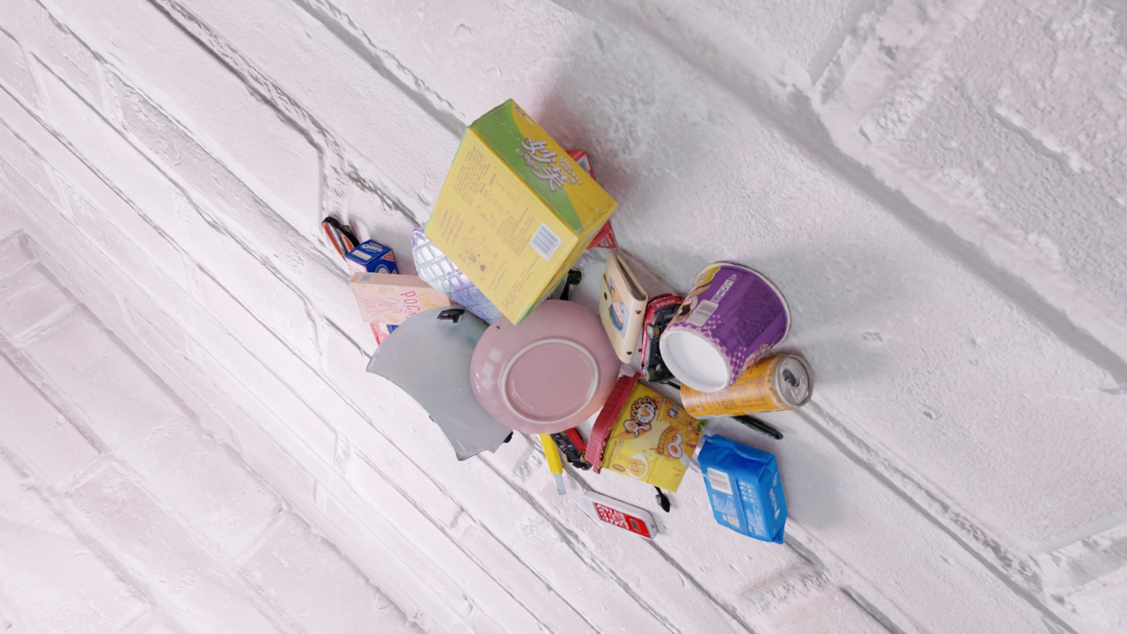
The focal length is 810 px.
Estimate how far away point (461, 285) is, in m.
1.022
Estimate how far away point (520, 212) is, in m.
0.830
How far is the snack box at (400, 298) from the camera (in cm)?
122.3
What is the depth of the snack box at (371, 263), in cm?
131.1
